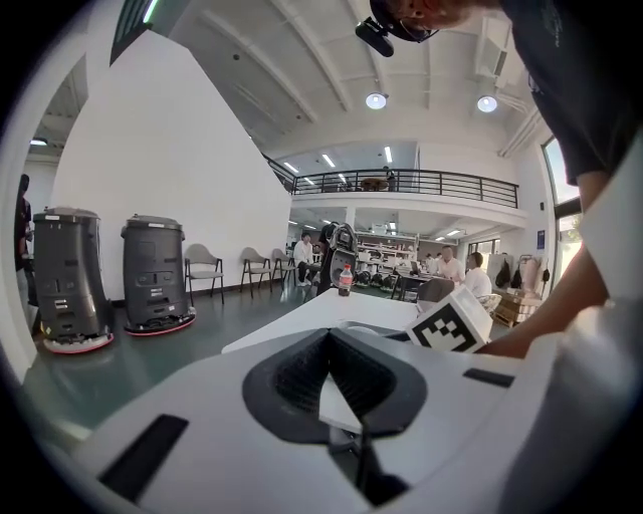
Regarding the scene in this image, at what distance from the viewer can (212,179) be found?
1.77m

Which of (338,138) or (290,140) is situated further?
(290,140)

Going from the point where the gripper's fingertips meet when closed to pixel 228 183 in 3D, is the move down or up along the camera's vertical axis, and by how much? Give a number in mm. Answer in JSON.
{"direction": "up", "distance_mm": 1197}

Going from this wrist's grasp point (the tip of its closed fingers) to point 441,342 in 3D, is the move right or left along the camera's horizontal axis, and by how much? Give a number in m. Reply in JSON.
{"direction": "right", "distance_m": 0.120}

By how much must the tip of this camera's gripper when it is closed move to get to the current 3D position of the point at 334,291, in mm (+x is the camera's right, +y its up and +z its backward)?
(51, -138, -694)

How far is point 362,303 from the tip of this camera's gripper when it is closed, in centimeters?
62.0

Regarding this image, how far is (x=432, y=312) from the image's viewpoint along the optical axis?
147mm

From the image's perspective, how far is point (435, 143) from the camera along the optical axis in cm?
344.9

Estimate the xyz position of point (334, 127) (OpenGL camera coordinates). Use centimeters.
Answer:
(40.7, 477.5, -464.0)

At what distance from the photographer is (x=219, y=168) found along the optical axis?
1817 millimetres

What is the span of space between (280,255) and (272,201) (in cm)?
115.8

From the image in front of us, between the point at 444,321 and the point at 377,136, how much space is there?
234.32 inches

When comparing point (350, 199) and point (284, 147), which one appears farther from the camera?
point (284, 147)

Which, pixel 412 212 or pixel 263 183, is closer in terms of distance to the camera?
pixel 263 183

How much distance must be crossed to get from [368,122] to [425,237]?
207.23 inches

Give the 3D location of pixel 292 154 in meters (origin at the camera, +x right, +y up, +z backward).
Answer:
(-1.270, 4.307, -5.616)

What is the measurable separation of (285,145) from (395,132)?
14.545 ft

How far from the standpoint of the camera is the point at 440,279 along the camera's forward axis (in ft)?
4.54

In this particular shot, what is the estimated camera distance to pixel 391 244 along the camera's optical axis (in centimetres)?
455.6

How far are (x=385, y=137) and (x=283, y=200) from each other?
4.03 meters

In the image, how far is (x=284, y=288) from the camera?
10.023 feet

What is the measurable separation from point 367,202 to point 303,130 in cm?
429.8

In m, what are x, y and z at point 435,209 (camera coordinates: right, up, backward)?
(2.906, 1.217, -3.311)

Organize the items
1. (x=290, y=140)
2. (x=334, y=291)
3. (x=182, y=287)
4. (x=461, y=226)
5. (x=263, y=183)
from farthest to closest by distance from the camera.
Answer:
(x=290, y=140), (x=461, y=226), (x=263, y=183), (x=182, y=287), (x=334, y=291)

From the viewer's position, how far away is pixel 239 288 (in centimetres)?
246.9

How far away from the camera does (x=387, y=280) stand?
374.5cm

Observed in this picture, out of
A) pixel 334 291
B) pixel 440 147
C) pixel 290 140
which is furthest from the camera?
pixel 290 140
